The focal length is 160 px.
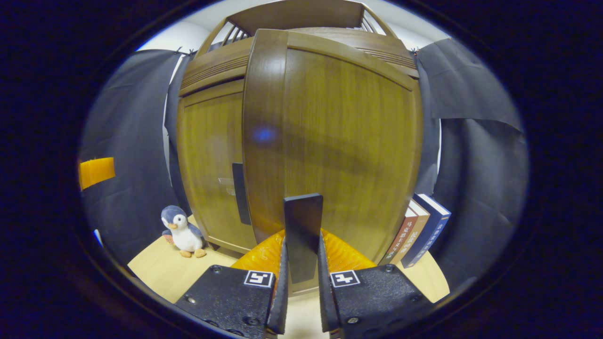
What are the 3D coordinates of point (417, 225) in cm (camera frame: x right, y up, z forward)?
(31.0, -15.9, 29.5)

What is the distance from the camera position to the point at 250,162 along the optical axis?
12.6 cm

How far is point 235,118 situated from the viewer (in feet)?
0.836

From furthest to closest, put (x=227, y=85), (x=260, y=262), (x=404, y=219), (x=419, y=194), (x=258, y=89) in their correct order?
(x=419, y=194) > (x=404, y=219) > (x=227, y=85) > (x=258, y=89) > (x=260, y=262)

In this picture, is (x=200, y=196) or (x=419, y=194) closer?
(x=200, y=196)

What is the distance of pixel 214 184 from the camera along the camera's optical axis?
0.313 metres

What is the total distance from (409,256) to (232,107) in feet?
2.366

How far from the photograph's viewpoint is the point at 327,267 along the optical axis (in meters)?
0.076

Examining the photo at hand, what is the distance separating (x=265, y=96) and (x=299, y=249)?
0.152 m

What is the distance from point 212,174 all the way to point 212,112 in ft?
0.527

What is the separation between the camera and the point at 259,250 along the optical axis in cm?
9.7

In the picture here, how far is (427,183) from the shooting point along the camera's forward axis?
0.792 metres

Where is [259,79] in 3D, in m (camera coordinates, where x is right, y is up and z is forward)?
(-0.038, 0.094, 0.105)

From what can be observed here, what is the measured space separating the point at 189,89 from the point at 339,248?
1.502ft

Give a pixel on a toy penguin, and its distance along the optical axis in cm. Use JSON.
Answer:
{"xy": [181, 230], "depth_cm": 37.1}

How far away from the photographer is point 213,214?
35.1 cm

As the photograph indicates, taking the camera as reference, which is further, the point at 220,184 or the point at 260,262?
the point at 220,184

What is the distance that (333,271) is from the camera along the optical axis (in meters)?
0.071
